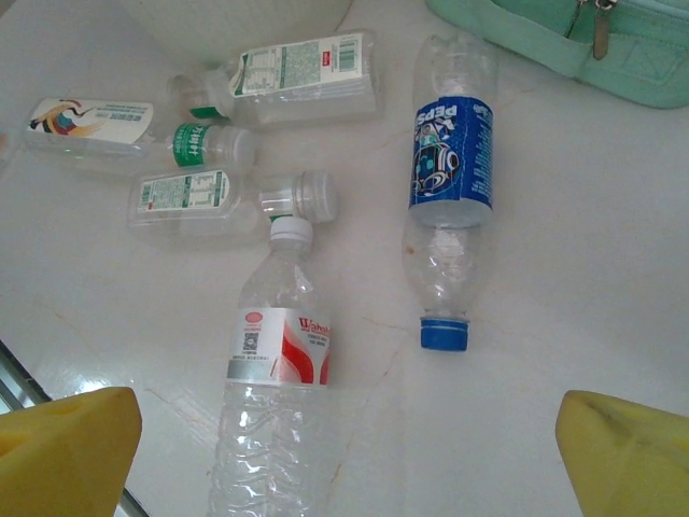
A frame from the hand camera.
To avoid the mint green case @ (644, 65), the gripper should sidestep left.
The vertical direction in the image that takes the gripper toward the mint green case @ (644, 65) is up.
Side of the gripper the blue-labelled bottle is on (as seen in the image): right
